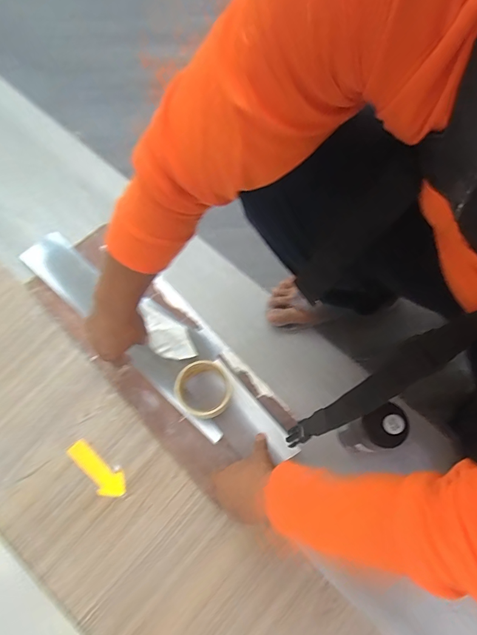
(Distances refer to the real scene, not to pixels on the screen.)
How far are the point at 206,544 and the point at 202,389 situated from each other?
249 millimetres

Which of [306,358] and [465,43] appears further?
[306,358]

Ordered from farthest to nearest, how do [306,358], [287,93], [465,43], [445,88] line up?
[306,358] → [287,93] → [445,88] → [465,43]

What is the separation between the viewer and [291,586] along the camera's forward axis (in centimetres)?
56.9

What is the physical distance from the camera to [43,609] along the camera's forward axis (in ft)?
1.745

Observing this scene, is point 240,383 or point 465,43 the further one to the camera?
point 240,383

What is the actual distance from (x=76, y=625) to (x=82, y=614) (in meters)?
0.016

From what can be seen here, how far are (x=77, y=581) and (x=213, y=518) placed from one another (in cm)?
22.6

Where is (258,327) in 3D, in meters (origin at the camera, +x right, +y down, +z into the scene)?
(0.038, 0.021, 0.736)

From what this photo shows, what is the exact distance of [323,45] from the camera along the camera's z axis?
9.35 inches

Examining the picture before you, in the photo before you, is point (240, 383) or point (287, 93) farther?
point (240, 383)

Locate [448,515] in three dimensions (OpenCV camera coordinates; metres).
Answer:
(0.148, 0.139, 0.259)

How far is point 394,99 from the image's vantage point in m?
0.251

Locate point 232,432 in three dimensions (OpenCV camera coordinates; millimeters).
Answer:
(-9, 198, 650)

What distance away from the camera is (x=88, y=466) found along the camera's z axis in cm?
64.7

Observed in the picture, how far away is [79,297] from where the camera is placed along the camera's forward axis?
74.8cm

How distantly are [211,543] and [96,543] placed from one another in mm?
183

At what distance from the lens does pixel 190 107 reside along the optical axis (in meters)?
0.333

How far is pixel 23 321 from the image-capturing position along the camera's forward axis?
2.443 ft

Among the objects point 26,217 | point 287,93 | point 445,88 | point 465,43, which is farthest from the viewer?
point 26,217

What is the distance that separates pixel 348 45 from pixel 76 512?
69.6 cm

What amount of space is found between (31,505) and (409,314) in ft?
2.366

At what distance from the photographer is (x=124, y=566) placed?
588mm
